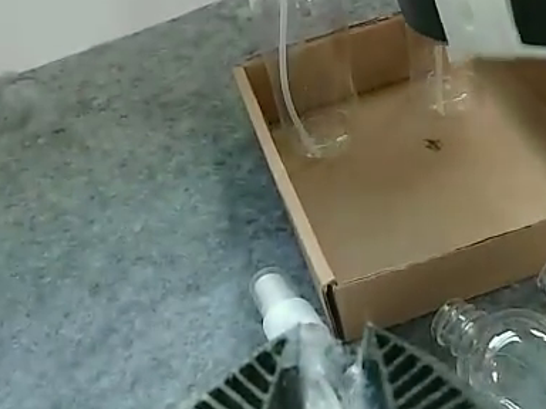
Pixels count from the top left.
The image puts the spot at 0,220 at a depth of 35.0 cm.
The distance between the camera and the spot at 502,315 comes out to 25.0 cm.
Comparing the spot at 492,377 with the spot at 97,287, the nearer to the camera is the spot at 492,377.
